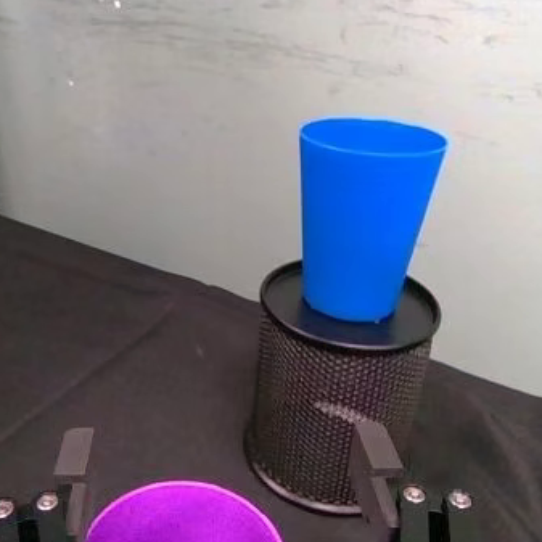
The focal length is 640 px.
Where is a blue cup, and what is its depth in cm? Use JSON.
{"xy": [364, 216], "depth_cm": 26.2}
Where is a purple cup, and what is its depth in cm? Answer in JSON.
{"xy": [182, 541], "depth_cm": 21.4}
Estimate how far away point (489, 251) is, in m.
0.67
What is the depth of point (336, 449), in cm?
29.0
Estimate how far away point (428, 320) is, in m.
0.29
